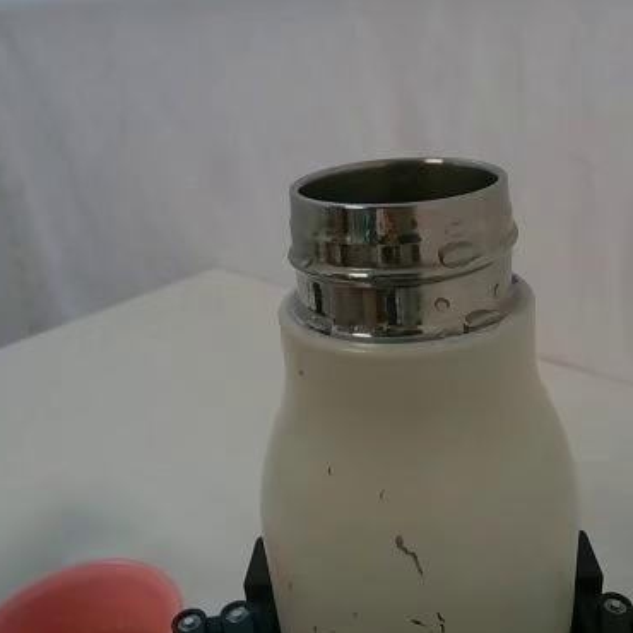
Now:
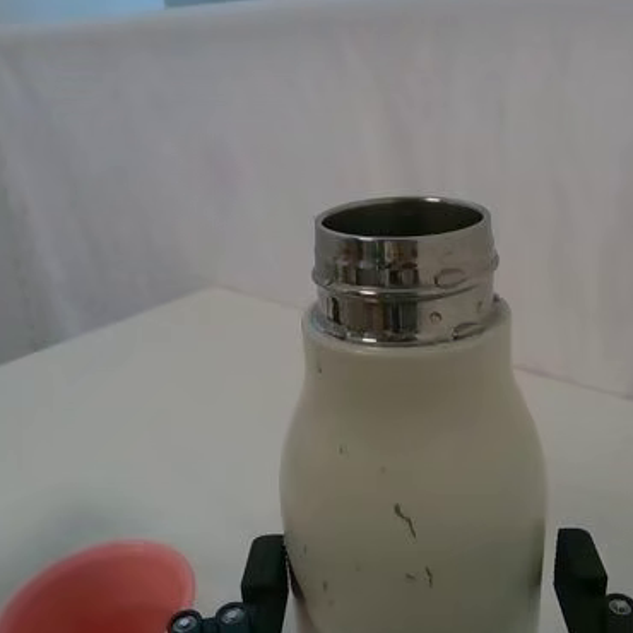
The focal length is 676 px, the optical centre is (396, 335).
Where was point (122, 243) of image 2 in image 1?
[120, 223]
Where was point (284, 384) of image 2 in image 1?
[287, 372]
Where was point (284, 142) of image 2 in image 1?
[287, 116]
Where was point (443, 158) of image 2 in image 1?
[457, 132]
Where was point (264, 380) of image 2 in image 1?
[266, 368]
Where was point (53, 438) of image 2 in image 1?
[44, 430]
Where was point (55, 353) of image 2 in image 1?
[49, 338]
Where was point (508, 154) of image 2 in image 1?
[527, 128]
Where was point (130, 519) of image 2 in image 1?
[122, 520]
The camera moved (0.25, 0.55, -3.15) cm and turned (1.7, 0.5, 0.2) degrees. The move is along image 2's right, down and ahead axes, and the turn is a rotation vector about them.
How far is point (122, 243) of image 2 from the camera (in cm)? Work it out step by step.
In image 1: (120, 223)
Lens distortion: small
With the camera's turn undone = (120, 223) rotated by (-1.7, -0.5, -0.2) degrees = (114, 244)
Parallax in x = 114 - 122 = -8 px, too small to triangulate
Depth ~ 85.6 cm
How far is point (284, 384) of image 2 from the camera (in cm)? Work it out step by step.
In image 1: (287, 372)
Lens distortion: small
With the camera's turn undone = (287, 372) rotated by (-1.7, -0.5, -0.2) degrees = (281, 393)
Parallax in y = 393 - 384 = 9 px, too small to triangulate
Depth ~ 58.1 cm
